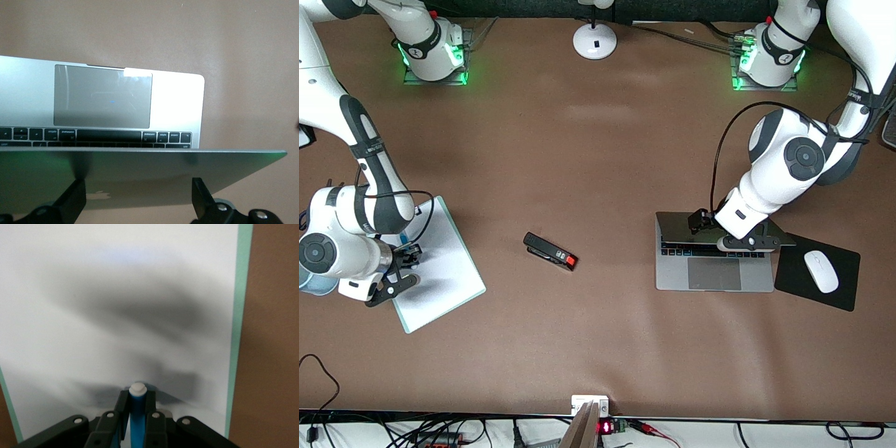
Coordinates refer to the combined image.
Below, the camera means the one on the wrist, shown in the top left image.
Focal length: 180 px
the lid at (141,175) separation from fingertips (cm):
1
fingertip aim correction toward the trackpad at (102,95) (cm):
6 left / 8 up
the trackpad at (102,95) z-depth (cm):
26
